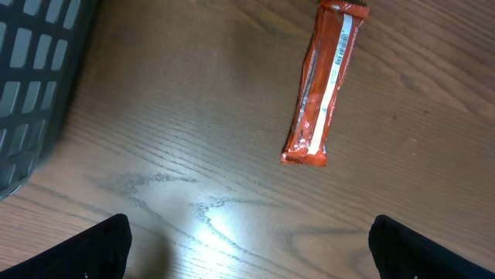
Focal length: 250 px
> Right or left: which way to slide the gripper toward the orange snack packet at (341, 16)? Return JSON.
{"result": "right"}
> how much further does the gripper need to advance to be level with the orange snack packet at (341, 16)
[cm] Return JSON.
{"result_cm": 21.1}
